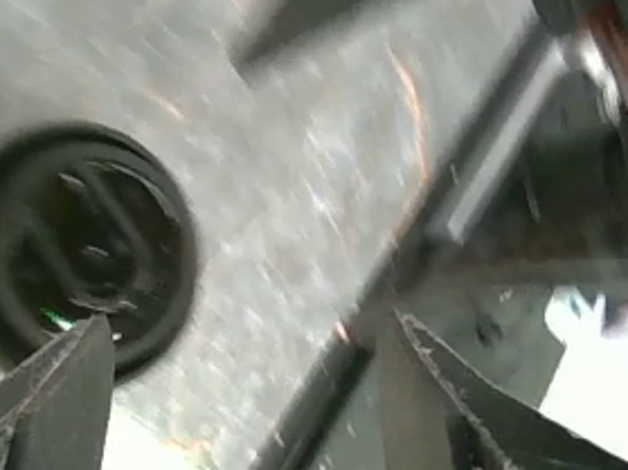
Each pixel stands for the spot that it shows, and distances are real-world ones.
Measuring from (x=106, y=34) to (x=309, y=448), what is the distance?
22.3 cm

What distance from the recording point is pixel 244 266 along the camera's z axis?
0.432m

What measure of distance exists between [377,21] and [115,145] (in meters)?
0.263

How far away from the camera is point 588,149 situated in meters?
0.517

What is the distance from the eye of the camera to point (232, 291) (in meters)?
0.425

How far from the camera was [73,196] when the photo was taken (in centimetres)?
27.5

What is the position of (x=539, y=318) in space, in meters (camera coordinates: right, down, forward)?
(0.134, 0.050, 0.539)

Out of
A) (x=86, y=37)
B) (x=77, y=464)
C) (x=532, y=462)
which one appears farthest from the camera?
(x=86, y=37)

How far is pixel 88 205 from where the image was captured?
27.8 cm

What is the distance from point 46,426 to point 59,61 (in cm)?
31.8

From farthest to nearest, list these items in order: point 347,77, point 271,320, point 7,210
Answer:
1. point 347,77
2. point 271,320
3. point 7,210

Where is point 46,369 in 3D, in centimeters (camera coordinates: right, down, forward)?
(-3.6, 1.8, 11.6)

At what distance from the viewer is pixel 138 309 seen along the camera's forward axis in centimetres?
28.3

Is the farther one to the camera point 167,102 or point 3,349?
point 167,102

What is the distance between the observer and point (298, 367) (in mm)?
440

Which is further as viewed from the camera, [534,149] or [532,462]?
[534,149]

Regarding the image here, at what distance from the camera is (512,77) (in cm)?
57.2

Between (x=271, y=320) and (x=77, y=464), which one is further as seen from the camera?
(x=271, y=320)

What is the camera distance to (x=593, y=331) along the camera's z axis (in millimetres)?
572

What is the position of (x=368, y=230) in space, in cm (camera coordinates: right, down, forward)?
(2.8, -0.2, 48.1)

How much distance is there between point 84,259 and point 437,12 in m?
0.338

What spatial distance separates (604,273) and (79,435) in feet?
0.351

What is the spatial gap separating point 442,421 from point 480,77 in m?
0.476
